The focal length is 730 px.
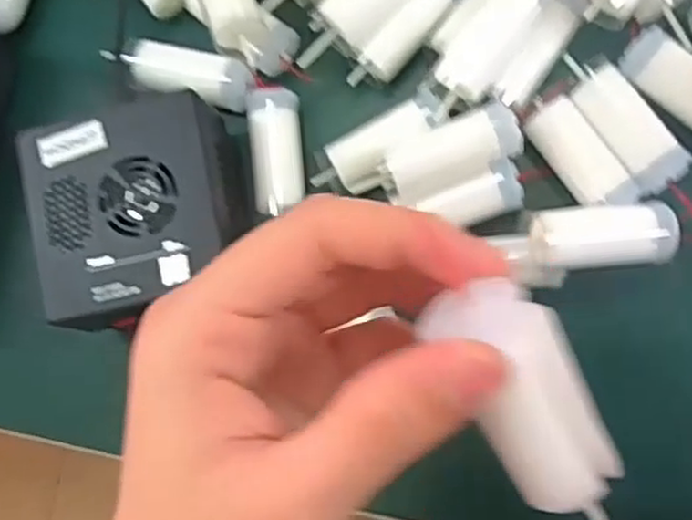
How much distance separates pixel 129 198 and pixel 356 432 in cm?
16.6

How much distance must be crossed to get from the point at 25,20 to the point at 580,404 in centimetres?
30.8

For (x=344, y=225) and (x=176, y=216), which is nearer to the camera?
(x=344, y=225)

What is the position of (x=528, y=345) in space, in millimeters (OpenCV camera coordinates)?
(36, 17, 147)

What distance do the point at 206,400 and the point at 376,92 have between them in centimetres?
19.4

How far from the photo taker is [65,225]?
0.885ft

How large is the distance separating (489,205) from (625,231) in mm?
50

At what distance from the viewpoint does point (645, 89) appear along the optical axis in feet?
0.93

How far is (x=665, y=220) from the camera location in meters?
0.26

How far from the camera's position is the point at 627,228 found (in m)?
0.26

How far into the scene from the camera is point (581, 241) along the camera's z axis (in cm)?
25.4

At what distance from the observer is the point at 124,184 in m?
0.27

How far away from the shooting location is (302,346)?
187 millimetres

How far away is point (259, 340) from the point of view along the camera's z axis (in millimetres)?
162

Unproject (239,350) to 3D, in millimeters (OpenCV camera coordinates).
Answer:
(-23, 20, 157)

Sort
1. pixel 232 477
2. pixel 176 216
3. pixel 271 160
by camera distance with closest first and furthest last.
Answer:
pixel 232 477, pixel 176 216, pixel 271 160

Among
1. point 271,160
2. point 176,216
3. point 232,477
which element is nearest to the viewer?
point 232,477

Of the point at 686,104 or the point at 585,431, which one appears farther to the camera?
the point at 686,104

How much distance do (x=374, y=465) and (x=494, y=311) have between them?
0.127 ft

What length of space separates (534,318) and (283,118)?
0.18 metres

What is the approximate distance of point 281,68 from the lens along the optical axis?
310mm

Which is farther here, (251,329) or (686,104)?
(686,104)

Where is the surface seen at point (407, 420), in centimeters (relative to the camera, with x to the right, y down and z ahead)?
(1.2, 3.1, 13.8)
